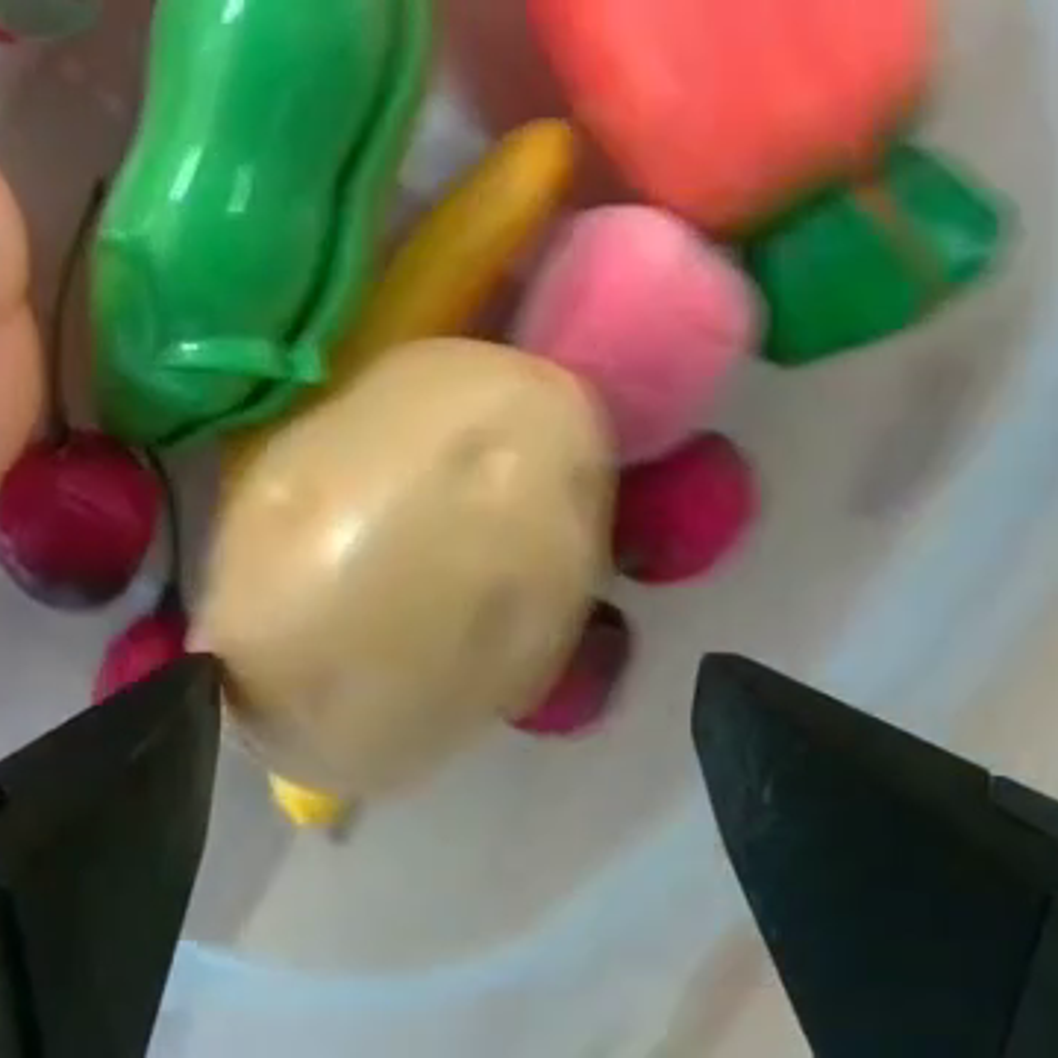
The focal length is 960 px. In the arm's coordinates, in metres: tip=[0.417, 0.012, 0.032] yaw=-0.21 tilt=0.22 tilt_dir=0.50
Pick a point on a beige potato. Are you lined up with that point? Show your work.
Beige potato: pixel (407, 562)
Going straight down, the gripper lands at: (480, 703)
Offset right in the image ≈ -0.009 m
Offset up in the image ≈ 0.019 m
Image right, in the arm's axes = (cos(yaw), sin(yaw)) = (cos(-0.21), sin(-0.21)) = (0.978, -0.208)
Image up, in the arm's axes = (-sin(yaw), cos(yaw)) = (0.208, 0.978)
Move = offset right × image right + offset up × image up = -0.009 × (0.978, -0.208) + 0.019 × (0.208, 0.978) = (-0.005, 0.020) m
Goal = tip + move = (0.417, 0.012) + (-0.005, 0.020) = (0.412, 0.032) m
Distance to move = √((-0.005)² + 0.020²) = 0.021 m
Lined up (within 0.02 m)? 0.021 ≥ 0.02, so no
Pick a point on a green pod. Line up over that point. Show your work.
Green pod: pixel (283, 92)
Going straight down, the gripper lands at: (480, 703)
Offset right in the image ≈ -0.020 m
Offset up in the image ≈ 0.066 m
Image right, in the arm's axes = (cos(yaw), sin(yaw)) = (cos(-0.21), sin(-0.21)) = (0.978, -0.208)
Image up, in the arm's axes = (-sin(yaw), cos(yaw)) = (0.208, 0.978)
Move = offset right × image right + offset up × image up = -0.020 × (0.978, -0.208) + 0.066 × (0.208, 0.978) = (-0.006, 0.069) m
Goal = tip + move = (0.417, 0.012) + (-0.006, 0.069) = (0.411, 0.081) m
Distance to move = √((-0.006)² + 0.069²) = 0.069 m
Already lined up (within 0.02 m)? 0.069 ≥ 0.02, so no
